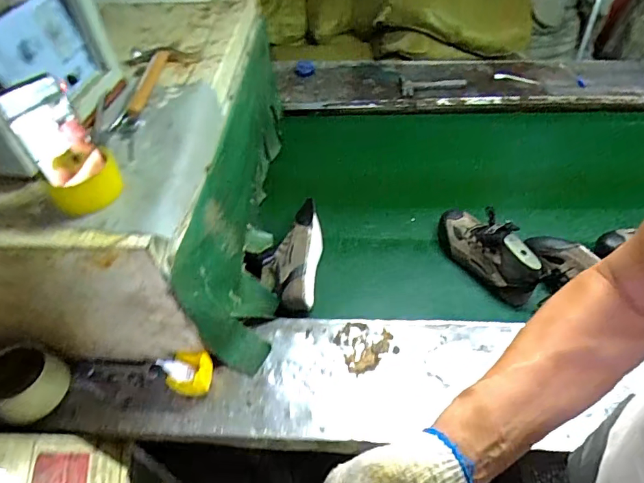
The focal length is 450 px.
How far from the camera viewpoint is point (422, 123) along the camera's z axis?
135.4cm

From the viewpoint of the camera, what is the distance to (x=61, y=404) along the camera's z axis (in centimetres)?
79.3

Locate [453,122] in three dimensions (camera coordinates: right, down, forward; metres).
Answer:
(0.400, -0.362, 1.355)

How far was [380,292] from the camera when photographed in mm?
982

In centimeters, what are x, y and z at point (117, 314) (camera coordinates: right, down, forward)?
(-32.8, 11.7, 71.4)

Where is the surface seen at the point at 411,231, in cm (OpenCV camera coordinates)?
(21.5, -2.4, 107.4)

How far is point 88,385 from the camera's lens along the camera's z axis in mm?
815

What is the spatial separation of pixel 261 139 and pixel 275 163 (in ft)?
0.264

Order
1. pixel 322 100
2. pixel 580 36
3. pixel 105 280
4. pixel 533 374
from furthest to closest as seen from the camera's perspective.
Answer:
pixel 580 36, pixel 322 100, pixel 105 280, pixel 533 374

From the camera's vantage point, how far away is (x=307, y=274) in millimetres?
921

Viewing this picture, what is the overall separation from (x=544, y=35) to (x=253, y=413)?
218.6cm

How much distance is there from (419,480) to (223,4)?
1246mm

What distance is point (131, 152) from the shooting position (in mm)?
721

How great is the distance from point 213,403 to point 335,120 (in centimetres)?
89.3

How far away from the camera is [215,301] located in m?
0.773

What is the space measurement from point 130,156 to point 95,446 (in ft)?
1.678

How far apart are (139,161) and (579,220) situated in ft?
3.133

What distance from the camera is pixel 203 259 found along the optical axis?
740 millimetres

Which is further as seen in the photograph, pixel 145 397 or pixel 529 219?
pixel 529 219

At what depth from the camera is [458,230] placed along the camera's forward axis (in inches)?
40.07

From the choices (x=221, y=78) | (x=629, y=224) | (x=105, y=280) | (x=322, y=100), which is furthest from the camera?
(x=322, y=100)

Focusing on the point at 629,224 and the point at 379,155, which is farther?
the point at 379,155

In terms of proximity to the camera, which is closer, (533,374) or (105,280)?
(533,374)
